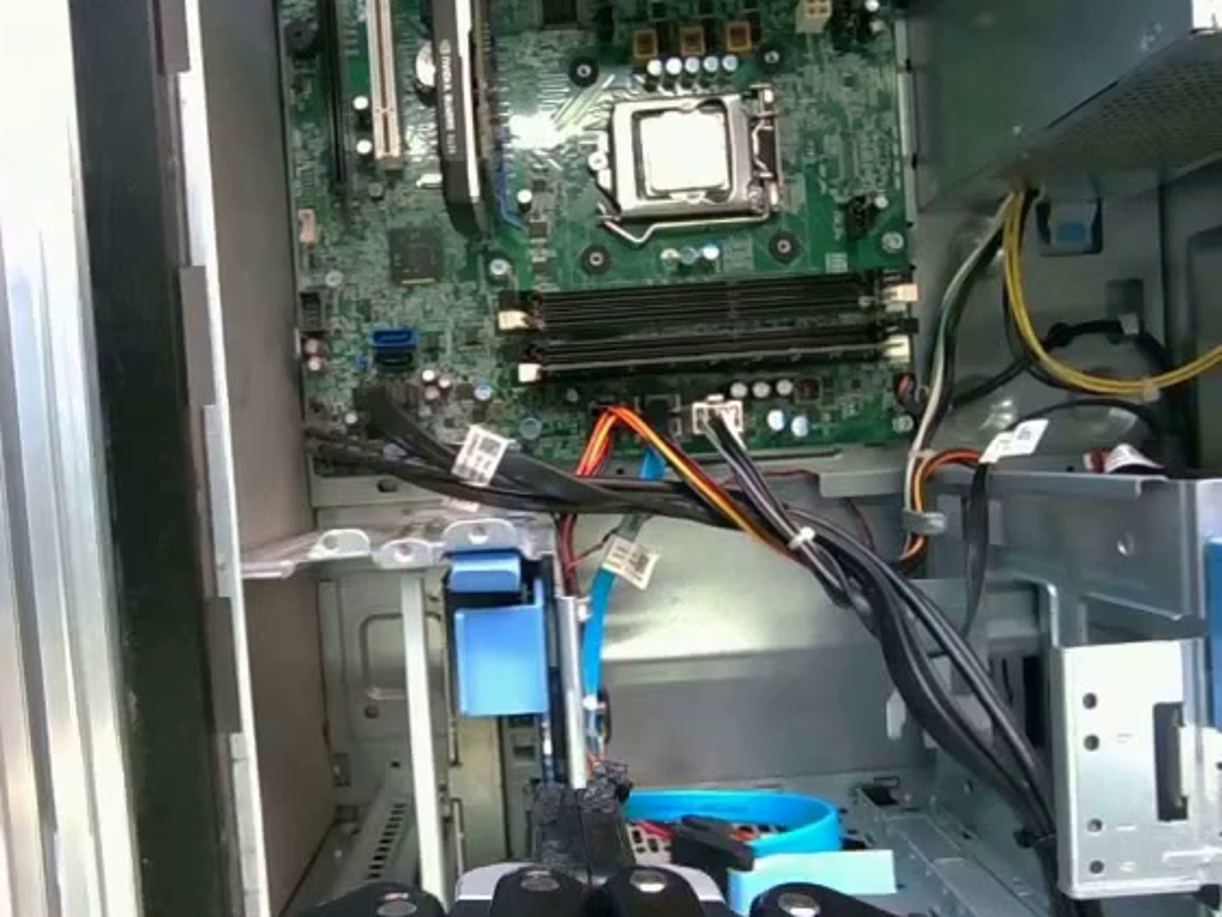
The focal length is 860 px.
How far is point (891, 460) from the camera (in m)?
0.356
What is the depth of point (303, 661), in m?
0.339
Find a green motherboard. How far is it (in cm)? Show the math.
Position in the image: (595, 179)
Edge pixels: (295, 206), (905, 206)
Size in pixels = 905 - 295 = 610 px
Real size ≈ 24.6 cm
Distance = focal length · real size / size in pixels = 860 · 24.6 / 610 = 34.7 cm
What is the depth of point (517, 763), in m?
0.216
